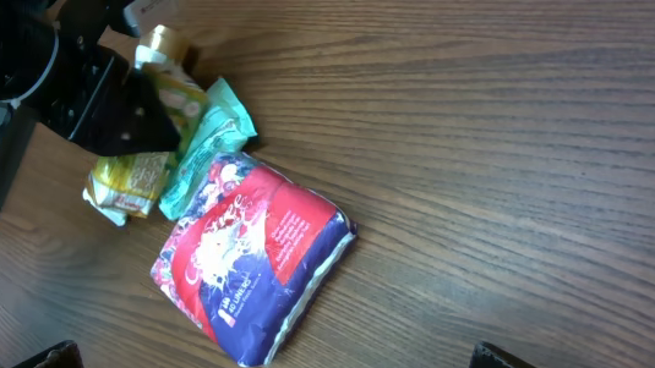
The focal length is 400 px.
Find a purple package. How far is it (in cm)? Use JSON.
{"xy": [261, 237], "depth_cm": 28.4}
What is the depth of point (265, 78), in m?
0.379
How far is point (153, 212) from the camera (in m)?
0.423
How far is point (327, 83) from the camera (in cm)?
34.5
